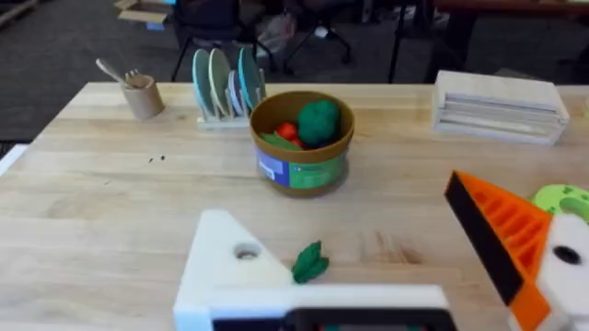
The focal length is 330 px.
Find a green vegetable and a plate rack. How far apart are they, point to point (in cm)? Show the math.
Green vegetable: at (309, 262), depth ≈ 37.5 cm
Plate rack: at (224, 122), depth ≈ 59.0 cm
Difference across the image ≈ 23.2 cm
Depth difference = 59.0 - 37.5 = 21.5 cm
Distance = √(difference across the image² + depth difference²) = √(23.2² + 21.5²) = 31.6 cm
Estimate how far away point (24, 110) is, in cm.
232.2
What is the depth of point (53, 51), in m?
2.993
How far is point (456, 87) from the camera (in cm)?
56.4
